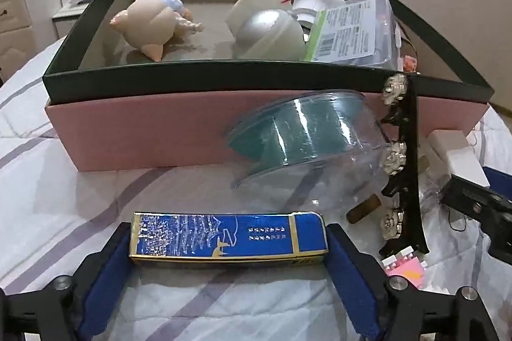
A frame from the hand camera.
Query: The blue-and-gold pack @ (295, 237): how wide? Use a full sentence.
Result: The width of the blue-and-gold pack @ (295, 237) is 0.019 metres.
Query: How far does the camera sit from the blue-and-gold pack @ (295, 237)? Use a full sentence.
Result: The camera is separated from the blue-and-gold pack @ (295, 237) by 0.104 metres.
